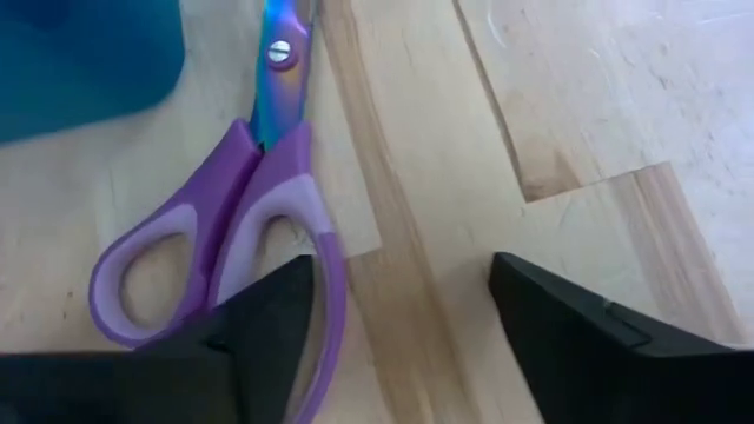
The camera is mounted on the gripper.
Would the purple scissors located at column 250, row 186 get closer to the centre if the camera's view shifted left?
yes
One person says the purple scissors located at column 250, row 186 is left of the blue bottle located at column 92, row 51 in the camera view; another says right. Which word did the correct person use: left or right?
right
